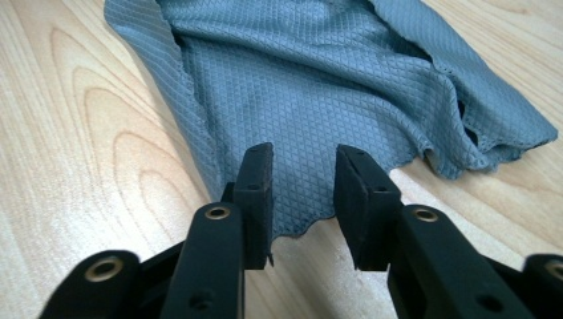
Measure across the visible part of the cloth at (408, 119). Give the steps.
True size ≈ 14.3 cm
Edge pixels: (177, 119), (546, 119)
Size in the image = 546 - 177 = 369 px
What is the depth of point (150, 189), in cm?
11.0
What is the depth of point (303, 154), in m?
0.105
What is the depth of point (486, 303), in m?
0.047
